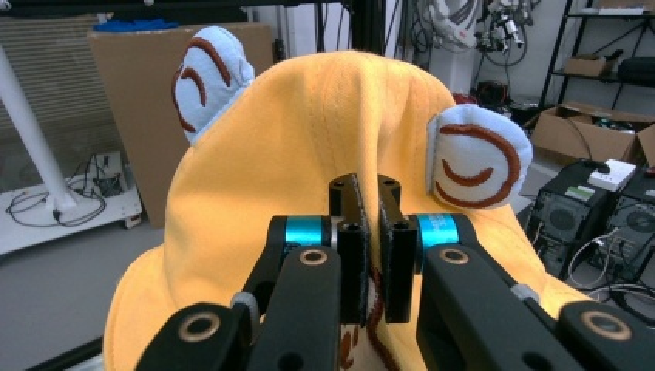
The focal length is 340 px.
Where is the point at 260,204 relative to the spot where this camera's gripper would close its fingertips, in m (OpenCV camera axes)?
(-0.043, 0.004, 0.061)

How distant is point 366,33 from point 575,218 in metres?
0.949

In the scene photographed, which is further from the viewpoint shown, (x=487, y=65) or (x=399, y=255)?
(x=487, y=65)

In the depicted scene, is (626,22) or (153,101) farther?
(626,22)

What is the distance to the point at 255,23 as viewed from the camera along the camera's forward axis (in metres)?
1.480

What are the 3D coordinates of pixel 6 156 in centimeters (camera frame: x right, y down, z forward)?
(-173.0, -15.1, 180.1)

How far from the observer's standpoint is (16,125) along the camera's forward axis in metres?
1.535

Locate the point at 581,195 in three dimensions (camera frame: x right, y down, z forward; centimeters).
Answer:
(88.3, 3.7, 115.7)

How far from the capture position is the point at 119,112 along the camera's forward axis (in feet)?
4.643

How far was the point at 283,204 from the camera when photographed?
0.172 metres

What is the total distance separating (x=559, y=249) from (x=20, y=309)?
2080mm

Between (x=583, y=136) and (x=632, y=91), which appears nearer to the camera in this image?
(x=583, y=136)

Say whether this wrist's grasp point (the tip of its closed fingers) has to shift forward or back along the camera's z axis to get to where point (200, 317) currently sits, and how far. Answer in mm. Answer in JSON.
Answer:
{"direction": "back", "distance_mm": 58}

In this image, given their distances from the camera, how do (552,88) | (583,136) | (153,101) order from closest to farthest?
(153,101)
(583,136)
(552,88)

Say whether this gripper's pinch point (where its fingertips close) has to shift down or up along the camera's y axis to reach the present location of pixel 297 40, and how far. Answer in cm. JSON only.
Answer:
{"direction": "up", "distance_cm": 67.0}

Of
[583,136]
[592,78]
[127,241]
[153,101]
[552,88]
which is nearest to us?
[153,101]

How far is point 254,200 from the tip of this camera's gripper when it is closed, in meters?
0.077

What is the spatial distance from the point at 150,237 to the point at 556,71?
9.343 feet

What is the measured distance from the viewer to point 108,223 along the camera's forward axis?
5.862 feet

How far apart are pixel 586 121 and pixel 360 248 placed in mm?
2632

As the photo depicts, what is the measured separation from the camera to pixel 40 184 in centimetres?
194.9

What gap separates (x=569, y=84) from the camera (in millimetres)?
2558

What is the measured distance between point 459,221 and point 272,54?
1563 mm

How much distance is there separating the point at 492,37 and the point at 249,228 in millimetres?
2683

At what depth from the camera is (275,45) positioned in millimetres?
1526

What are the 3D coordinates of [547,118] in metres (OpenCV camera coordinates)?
(1.386, -0.419, 2.100)

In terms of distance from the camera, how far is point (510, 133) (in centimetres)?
13.3
